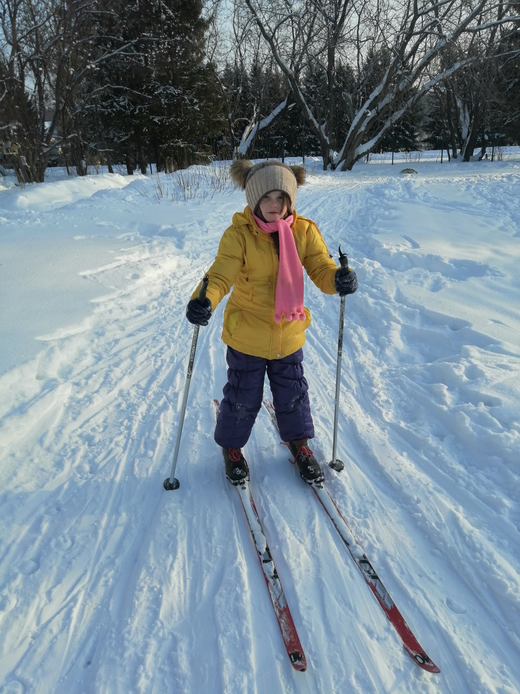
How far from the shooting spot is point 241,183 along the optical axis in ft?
7.89

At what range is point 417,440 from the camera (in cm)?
270

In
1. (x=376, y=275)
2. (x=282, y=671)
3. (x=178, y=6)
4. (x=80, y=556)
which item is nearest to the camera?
(x=282, y=671)

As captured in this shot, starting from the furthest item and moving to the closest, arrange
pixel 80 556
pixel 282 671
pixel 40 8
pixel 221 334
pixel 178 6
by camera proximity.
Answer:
pixel 178 6, pixel 40 8, pixel 221 334, pixel 80 556, pixel 282 671

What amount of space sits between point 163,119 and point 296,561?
20273 mm

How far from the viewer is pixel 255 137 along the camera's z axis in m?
23.5

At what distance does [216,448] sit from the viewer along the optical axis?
2775mm

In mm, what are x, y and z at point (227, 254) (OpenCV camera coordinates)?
(-178, -504, 2256)

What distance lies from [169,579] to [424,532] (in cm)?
127

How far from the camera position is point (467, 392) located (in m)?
2.98

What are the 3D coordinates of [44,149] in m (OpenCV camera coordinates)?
(-7.73, -7.10, 14.82)

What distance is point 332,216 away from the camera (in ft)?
29.5

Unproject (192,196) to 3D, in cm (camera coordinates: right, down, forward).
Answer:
(-172, -386, 1055)

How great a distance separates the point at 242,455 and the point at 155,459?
0.56m

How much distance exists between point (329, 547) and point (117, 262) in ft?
15.6

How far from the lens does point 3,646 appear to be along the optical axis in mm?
1635

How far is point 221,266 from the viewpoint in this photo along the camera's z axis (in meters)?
2.24

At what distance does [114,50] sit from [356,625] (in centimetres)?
1930

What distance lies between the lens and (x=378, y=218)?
26.5 feet

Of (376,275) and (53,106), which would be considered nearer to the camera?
(376,275)

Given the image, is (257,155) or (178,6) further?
(257,155)

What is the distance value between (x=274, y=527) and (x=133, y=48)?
774 inches

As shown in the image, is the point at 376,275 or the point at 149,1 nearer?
the point at 376,275
